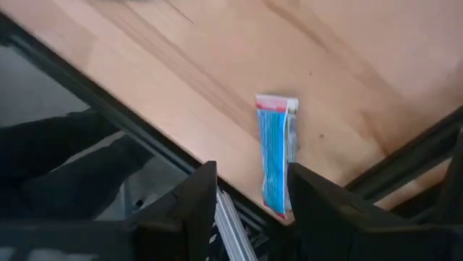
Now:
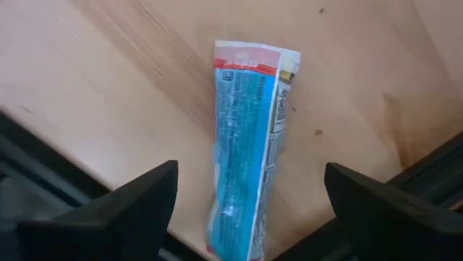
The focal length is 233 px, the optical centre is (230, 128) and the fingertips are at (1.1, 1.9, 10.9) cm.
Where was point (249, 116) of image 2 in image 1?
[274, 132]
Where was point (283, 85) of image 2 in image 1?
[291, 116]
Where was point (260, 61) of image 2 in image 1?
[277, 104]
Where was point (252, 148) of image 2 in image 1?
[278, 148]
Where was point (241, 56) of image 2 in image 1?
[268, 103]
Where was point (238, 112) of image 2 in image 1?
[269, 130]
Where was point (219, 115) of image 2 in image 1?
[260, 132]
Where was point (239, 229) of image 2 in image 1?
[277, 190]
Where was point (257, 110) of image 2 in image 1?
[277, 129]
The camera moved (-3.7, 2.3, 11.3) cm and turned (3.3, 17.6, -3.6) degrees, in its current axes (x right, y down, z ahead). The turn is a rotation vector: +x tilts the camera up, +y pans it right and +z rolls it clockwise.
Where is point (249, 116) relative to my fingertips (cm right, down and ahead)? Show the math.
Same point in image 1: (274, 132)
Lens distortion: small
Corrected for the turn = (274, 132) rotated by (-3.3, -17.6, 3.6) degrees = (201, 146)
Disparity in x = 201 - 249 = -48 px
Pixels from centre = 201 - 230 = -29 px
Depth = (focal length × move right - pixels from centre × move ahead) / disparity = (233 × (-3.7) - (-29) × 11.3) / (-48) = (-862.1 - (-327.7)) / (-48) = -534.4 / (-48) = 11.1 cm
Right of the camera = (x - centre x) × depth / focal length = (249 - 230) × 11.1 / 233 = 0.9 cm
Down from the camera = (y - centre y) × depth / focal length = (116 - 128) × 11.1 / 233 = -0.6 cm
Offset = (right, down, depth) - fingertips = (0.9, -0.6, 11.1) - (1.1, 1.9, 10.9) = (-0.2, -2.5, 0.2) cm
Would closing now pinch that exact spot? no
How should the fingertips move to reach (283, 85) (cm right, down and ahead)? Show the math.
Same point in image 1: (291, 116)
Lens distortion: small
Corrected for the turn = (291, 116) rotated by (-3.3, -17.6, 3.6) degrees = (218, 131)
Disparity in x = 218 - 283 = -65 px
Pixels from centre = 218 - 230 = -12 px
Depth = (focal length × move right - pixels from centre × move ahead) / disparity = (233 × (-3.7) - (-12) × 11.3) / (-65) = (-862.1 - (-135.6)) / (-65) = -726.5 / (-65) = 11.2 cm
Right of the camera = (x - centre x) × depth / focal length = (283 - 230) × 11.2 / 233 = 2.5 cm
Down from the camera = (y - centre y) × depth / focal length = (85 - 128) × 11.2 / 233 = -2.1 cm
Offset = (right, down, depth) - fingertips = (2.5, -2.1, 11.2) - (1.1, 1.9, 10.9) = (1.4, -4.0, 0.3) cm
Would closing now pinch that exact spot? no
